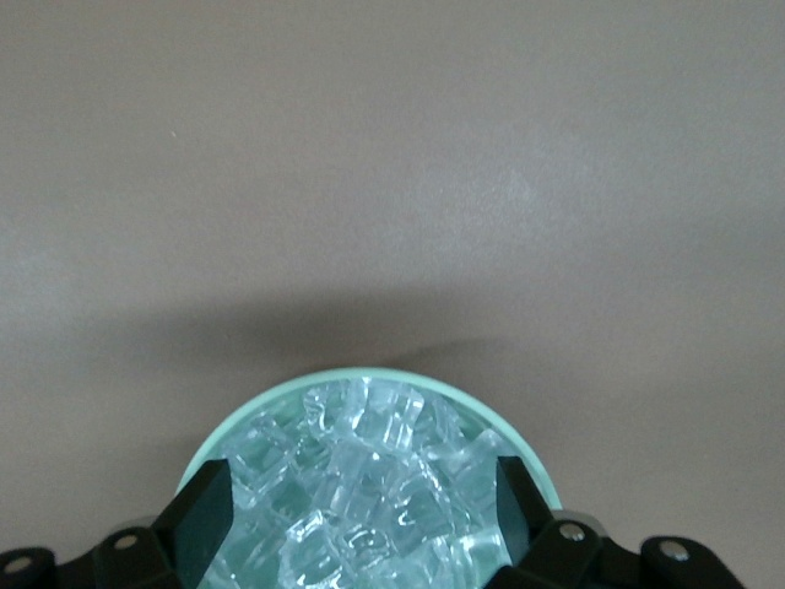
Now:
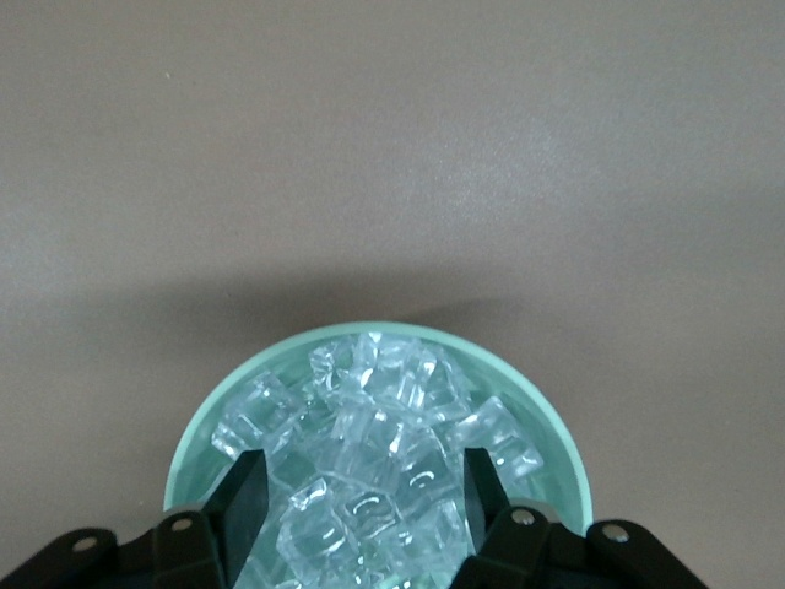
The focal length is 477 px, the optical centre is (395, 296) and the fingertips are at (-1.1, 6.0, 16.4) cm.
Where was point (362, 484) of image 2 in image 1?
[355, 518]
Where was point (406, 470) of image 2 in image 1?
[401, 506]
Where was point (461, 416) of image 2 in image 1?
[450, 454]
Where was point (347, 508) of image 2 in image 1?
[345, 539]
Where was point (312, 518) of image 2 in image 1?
[310, 550]
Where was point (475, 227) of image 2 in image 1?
[460, 272]
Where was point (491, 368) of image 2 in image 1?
[473, 411]
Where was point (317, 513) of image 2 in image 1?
[314, 545]
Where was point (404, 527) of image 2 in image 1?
[397, 559]
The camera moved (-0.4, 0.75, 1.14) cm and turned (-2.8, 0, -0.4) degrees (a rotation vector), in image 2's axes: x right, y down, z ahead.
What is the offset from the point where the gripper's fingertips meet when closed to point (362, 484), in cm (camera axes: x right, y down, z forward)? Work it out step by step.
In image 1: (355, 518)
Lens distortion: small
Without the rotation = (355, 518) rotated by (2.8, 0, 0.4) degrees = (354, 490)
Shift in x = 354 - 362 = -8 px, too small to triangulate
Depth ≈ 17.2 cm
Right of the camera = (x - centre x) · depth / focal length = (362 - 395) · 17.2 / 477 = -1.2 cm
Down from the camera = (y - centre y) · depth / focal length = (484 - 296) · 17.2 / 477 = 6.8 cm
From the fingertips = (right, down, depth) - fingertips = (-1.2, 6.8, 17.2) - (-1.1, 6.0, 16.4) = (-0.1, 0.8, 0.8) cm
Between the fingers? maybe
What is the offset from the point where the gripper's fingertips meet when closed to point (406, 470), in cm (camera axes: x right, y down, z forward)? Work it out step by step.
In image 1: (401, 506)
Lens distortion: small
Without the rotation = (401, 506) rotated by (2.8, 0, 0.4) degrees = (400, 479)
Shift in y = 479 - 470 = 9 px, too small to triangulate
Depth ≈ 17.3 cm
Right of the camera = (x - centre x) · depth / focal length = (406 - 395) · 17.3 / 477 = 0.4 cm
Down from the camera = (y - centre y) · depth / focal length = (470 - 296) · 17.3 / 477 = 6.3 cm
From the fingertips = (right, down, depth) - fingertips = (0.4, 6.3, 17.3) - (-1.1, 6.0, 16.4) = (1.5, 0.3, 0.9) cm
Between the fingers? maybe
